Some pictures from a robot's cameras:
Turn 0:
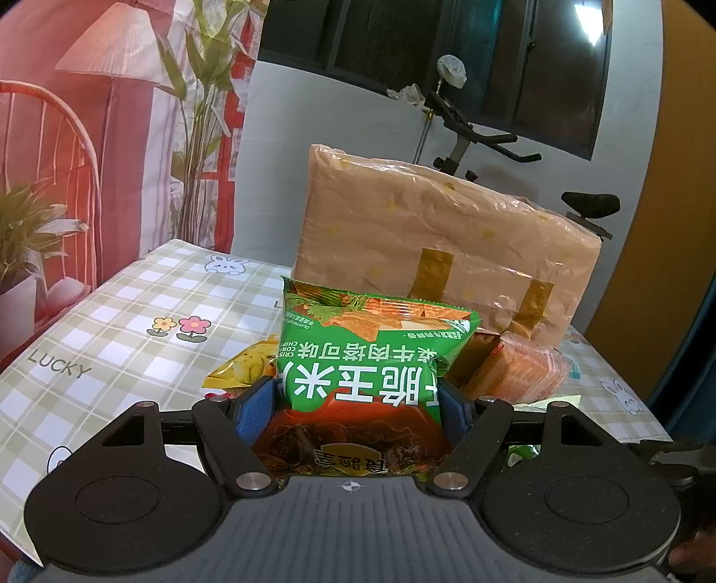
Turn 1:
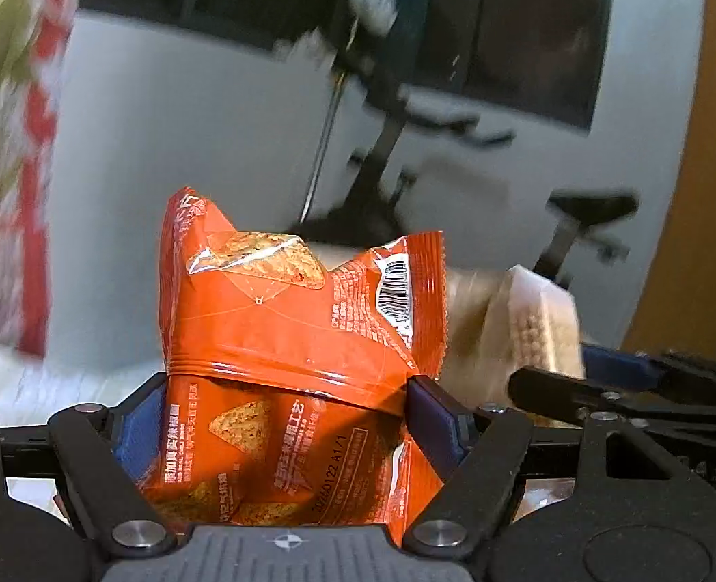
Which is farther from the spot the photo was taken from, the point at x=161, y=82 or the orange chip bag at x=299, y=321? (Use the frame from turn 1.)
point at x=161, y=82
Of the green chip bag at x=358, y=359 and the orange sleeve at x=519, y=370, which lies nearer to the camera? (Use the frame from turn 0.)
green chip bag
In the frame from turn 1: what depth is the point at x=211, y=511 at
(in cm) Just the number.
12.4
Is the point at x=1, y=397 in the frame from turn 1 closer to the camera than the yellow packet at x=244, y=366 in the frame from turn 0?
no
